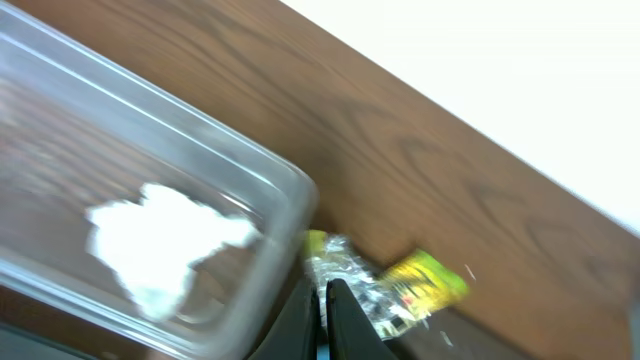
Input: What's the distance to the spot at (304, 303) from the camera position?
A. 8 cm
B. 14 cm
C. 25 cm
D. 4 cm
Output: A
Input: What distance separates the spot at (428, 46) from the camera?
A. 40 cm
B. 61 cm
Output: A
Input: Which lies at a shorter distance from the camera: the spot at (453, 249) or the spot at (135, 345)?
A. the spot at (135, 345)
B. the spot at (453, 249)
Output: A
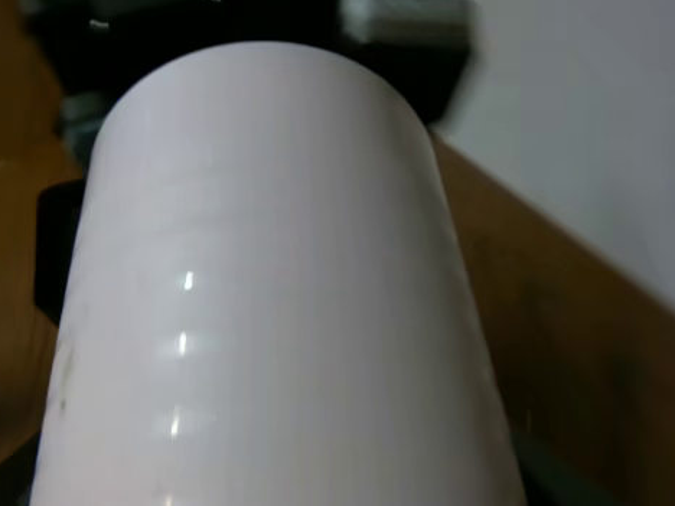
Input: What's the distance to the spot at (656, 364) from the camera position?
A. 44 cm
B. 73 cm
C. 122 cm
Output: A
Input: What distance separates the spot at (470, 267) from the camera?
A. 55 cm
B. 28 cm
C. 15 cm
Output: A
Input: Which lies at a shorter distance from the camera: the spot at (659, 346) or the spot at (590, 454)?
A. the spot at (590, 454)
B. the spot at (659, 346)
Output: A
